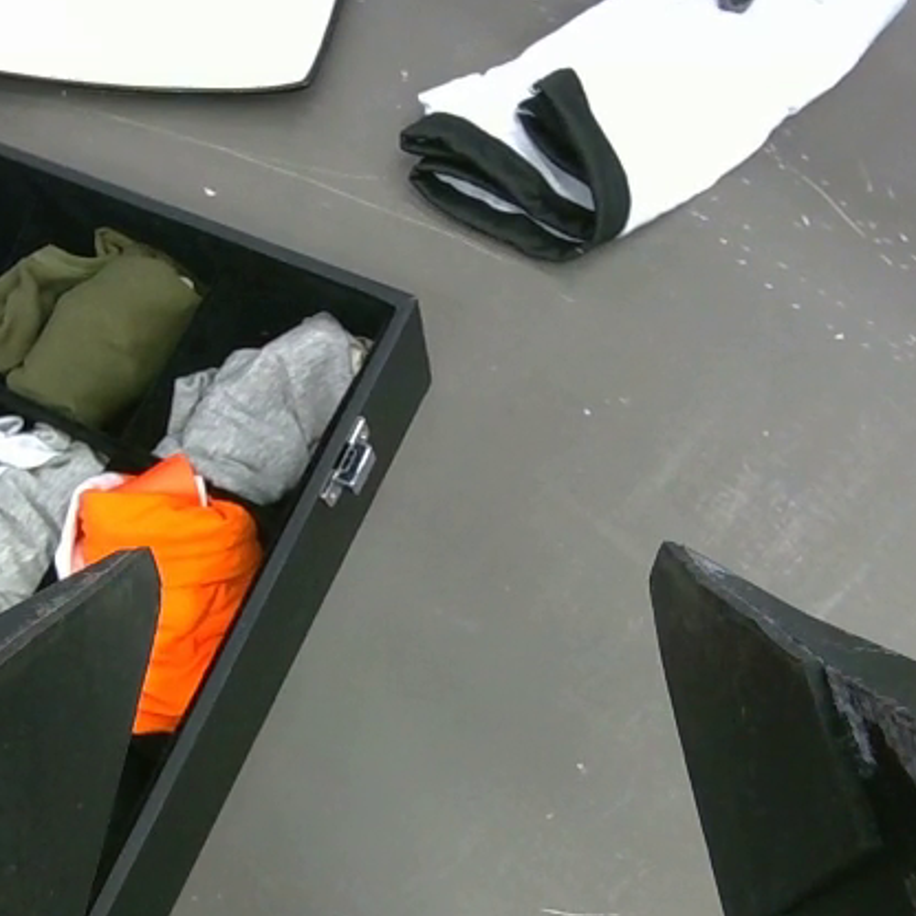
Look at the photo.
Is the white cloth at (688, 82) on the gripper's right or left side?
Answer: I'm going with right.
Estimate depth: the white cloth at (688, 82). Round it.
Answer: 38 cm from the camera.
